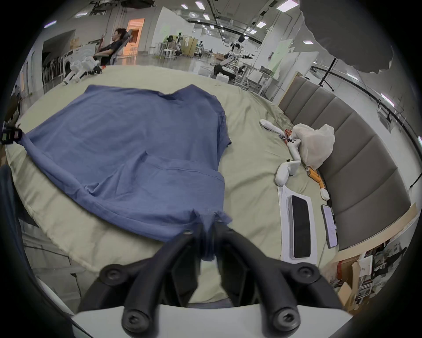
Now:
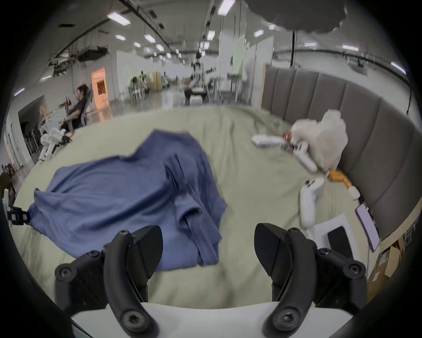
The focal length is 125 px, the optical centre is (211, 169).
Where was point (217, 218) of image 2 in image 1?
[221, 149]
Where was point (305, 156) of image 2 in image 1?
[295, 148]
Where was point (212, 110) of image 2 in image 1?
[237, 90]
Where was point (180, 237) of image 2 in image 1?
[196, 148]
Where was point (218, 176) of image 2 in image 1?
[229, 129]
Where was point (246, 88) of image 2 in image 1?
[274, 86]
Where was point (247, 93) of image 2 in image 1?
[273, 91]
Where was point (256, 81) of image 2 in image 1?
[284, 84]
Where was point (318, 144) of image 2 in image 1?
[307, 142]
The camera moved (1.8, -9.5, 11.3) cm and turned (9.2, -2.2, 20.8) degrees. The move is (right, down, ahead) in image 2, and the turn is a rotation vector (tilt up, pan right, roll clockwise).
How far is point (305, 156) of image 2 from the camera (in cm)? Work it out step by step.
Match in image 1: (295, 148)
Lens distortion: too large to triangulate
Depth by eye ≈ 32.6 cm
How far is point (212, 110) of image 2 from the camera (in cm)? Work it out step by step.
Match in image 1: (237, 90)
Lens distortion: too large to triangulate
Depth by eye ≈ 70.4 cm
